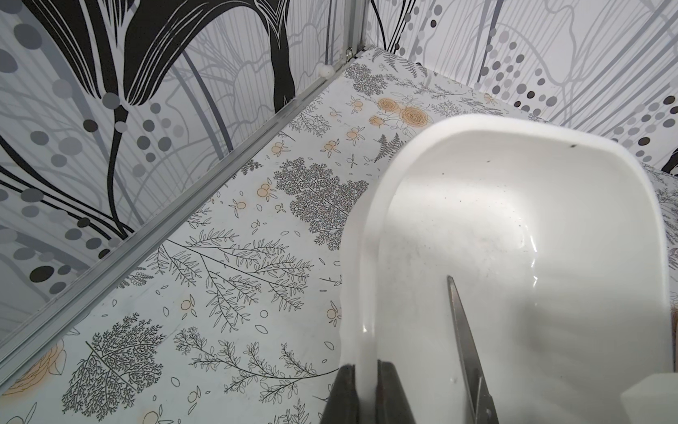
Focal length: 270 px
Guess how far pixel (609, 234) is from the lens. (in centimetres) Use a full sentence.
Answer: Seen from the camera, pixel (609, 234) lies at a depth of 13.6 cm.
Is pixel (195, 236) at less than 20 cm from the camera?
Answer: No.
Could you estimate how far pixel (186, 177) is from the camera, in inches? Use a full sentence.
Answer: Measured from the camera, pixel (186, 177) is 13.4 in away.
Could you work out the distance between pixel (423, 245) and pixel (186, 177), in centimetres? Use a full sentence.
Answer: Between pixel (423, 245) and pixel (186, 177), the distance is 29.9 cm.
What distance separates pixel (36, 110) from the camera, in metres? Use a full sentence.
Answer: From the lens, pixel (36, 110) is about 0.208 m away.
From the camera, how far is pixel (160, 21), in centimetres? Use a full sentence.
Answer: Along the camera's viewing axis, pixel (160, 21) is 24.4 cm out.
